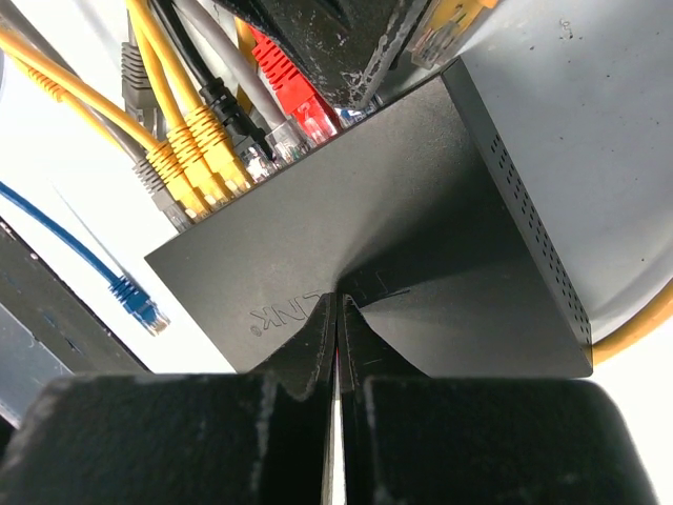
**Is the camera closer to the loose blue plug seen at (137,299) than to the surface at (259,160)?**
no

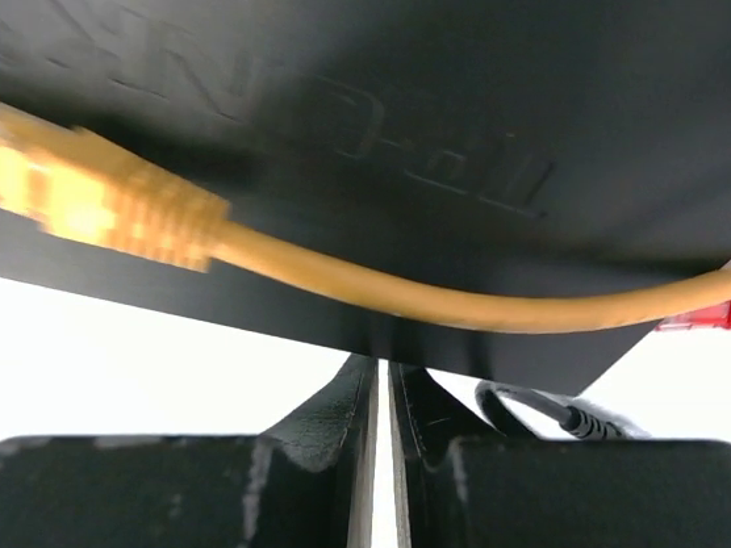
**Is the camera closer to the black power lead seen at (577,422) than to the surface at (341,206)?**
no

